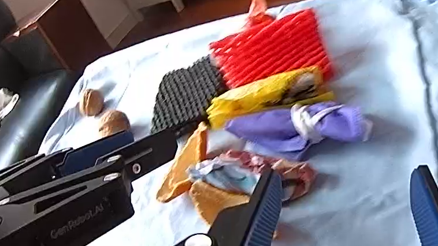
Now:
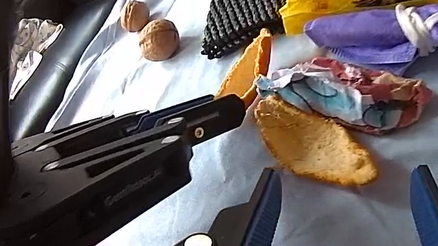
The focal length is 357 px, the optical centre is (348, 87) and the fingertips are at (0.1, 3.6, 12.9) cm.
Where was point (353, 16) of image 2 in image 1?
[260, 116]
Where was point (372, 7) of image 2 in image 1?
[275, 107]
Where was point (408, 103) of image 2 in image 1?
[298, 181]
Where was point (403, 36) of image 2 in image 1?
[295, 131]
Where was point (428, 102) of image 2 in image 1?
[313, 179]
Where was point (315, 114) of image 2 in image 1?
[233, 191]
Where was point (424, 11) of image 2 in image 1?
[313, 110]
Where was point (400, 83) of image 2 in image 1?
[290, 166]
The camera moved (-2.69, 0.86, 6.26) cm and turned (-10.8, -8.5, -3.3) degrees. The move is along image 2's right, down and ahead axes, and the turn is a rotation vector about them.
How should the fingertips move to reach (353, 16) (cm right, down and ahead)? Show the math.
In image 1: (260, 116)
Lens distortion: too large to triangulate
Estimated depth ≈ 18.8 cm
Right of the camera = (x − centre x) × depth ÷ focal length = (353 − 348) × 18.8 ÷ 357 = 0.3 cm
Down from the camera = (y − centre y) × depth ÷ focal length = (16 − 87) × 18.8 ÷ 357 = -3.7 cm
Offset = (right, down, depth) − fingertips = (0.3, -3.7, 18.8) − (0.1, 3.6, 12.9) = (0.2, -7.3, 5.9) cm
If I closed now, would that point be between the fingertips? no
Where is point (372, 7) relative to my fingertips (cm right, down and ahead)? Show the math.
In image 1: (275, 107)
Lens distortion: small
Without the rotation = (275, 107) rotated by (10.8, 8.5, 3.3) degrees = (330, 37)
Parallax in x = 330 − 372 = -42 px
Pixels from centre = 330 − 348 = -18 px
Depth = (focal length × move right − pixels from centre × move ahead) ÷ parallax = (357 × (-2.69) − (-18) × 6.26) ÷ (-42) = (-960.33 − (-112.68)) ÷ (-42) = -847.65 ÷ (-42) = 20.2 cm
Right of the camera = (x − centre x) × depth ÷ focal length = (372 − 348) × 20.2 ÷ 357 = 1.4 cm
Down from the camera = (y − centre y) × depth ÷ focal length = (7 − 87) × 20.2 ÷ 357 = -4.5 cm
Offset = (right, down, depth) − fingertips = (1.4, -4.5, 20.2) − (0.1, 3.6, 12.9) = (1.3, -8.1, 7.3) cm
If I closed now, would that point be between the fingertips? no
